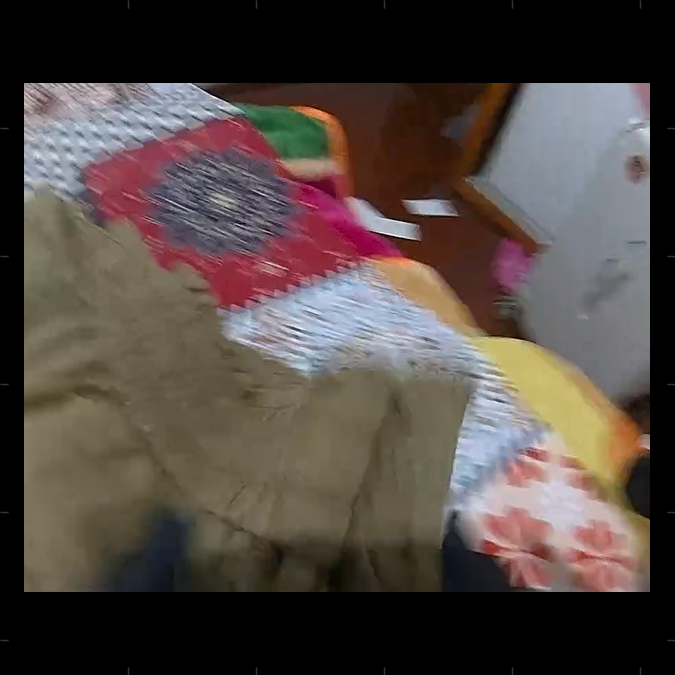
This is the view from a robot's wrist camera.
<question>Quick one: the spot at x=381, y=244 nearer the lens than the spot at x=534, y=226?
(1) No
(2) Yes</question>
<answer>(2)</answer>
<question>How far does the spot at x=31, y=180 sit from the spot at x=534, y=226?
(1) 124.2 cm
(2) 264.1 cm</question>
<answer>(1)</answer>
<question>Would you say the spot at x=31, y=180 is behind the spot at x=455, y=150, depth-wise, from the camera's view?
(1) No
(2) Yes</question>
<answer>(1)</answer>
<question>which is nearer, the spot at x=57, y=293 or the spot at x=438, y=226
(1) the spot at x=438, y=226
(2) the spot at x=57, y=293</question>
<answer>(2)</answer>
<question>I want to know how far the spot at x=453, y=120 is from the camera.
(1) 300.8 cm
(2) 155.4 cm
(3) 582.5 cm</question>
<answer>(2)</answer>
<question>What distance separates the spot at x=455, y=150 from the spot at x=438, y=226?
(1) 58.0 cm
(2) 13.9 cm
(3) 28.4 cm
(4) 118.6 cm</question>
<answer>(1)</answer>
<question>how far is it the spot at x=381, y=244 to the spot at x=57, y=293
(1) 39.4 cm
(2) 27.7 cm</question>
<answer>(2)</answer>
